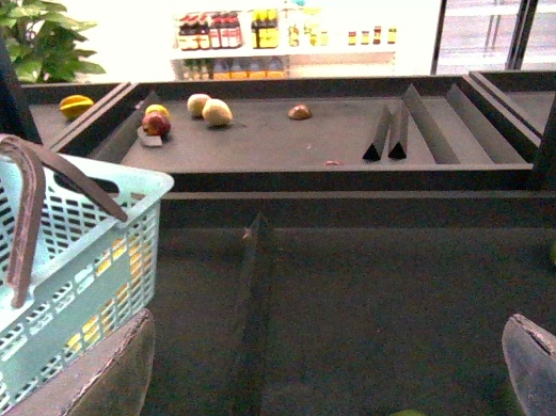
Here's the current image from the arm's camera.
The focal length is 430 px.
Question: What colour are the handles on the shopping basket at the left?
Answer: The basket's handles are brown.

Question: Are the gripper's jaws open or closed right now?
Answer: The gripper is open, with its two jaws far apart.

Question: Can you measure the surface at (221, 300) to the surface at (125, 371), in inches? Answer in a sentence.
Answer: The segment joining the surface at (221, 300) and the surface at (125, 371) has a length of 24.5 in.

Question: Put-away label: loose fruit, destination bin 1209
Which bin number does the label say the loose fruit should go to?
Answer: Bin 1209

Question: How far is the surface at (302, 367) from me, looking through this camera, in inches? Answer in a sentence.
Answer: Measured from the camera, the surface at (302, 367) is 22.2 in away.

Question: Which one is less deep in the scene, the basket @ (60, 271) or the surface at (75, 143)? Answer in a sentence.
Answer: In this photo, of the basket @ (60, 271) and the surface at (75, 143), the one closer to the camera is the basket @ (60, 271).

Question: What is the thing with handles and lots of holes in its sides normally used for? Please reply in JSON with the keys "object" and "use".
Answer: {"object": "shopping basket", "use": "carrying groceries around a shop"}

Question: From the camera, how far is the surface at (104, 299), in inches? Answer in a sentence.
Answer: The picture puts the surface at (104, 299) at a depth of 18.5 in.

